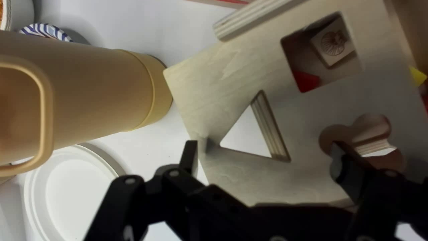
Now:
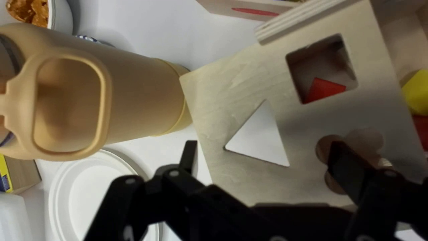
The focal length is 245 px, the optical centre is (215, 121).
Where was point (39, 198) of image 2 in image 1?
[16, 193]
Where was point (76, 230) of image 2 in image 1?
[55, 224]
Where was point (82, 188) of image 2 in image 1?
[58, 182]
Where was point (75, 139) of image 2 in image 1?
[21, 149]
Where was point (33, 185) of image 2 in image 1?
[8, 180]
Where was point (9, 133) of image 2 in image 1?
out of view
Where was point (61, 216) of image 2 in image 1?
[38, 210]
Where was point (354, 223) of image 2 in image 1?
on the gripper
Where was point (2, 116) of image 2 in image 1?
out of view
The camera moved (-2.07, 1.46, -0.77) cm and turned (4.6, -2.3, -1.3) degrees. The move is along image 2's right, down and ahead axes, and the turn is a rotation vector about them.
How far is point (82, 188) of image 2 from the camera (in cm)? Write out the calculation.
Same point in image 1: (58, 182)
Lens distortion: small
With the camera's turn undone = (58, 182) rotated by (-4.6, 2.3, 1.3) degrees = (67, 198)
Disparity in x = 67 − 82 = -15 px
Pixels from centre = 67 − 215 = -148 px
Depth = (focal length × move right − pixels from centre × move ahead) ÷ disparity = (245 × (-2.07) − (-148) × (-0.77)) ÷ (-15) = (-507.15 − 113.96) ÷ (-15) = -621.11 ÷ (-15) = 41.4 cm
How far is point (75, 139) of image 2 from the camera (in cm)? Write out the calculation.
Same point in image 1: (21, 149)
Lens distortion: small
With the camera's turn undone = (21, 149) rotated by (-4.6, 2.3, 1.3) degrees = (34, 164)
Disparity in x = 34 − 75 = -41 px
Pixels from centre = 34 − 215 = -181 px
Depth = (focal length × move right − pixels from centre × move ahead) ÷ disparity = (245 × (-2.07) − (-181) × (-0.77)) ÷ (-41) = (-507.15 − 139.37) ÷ (-41) = -646.52 ÷ (-41) = 15.8 cm
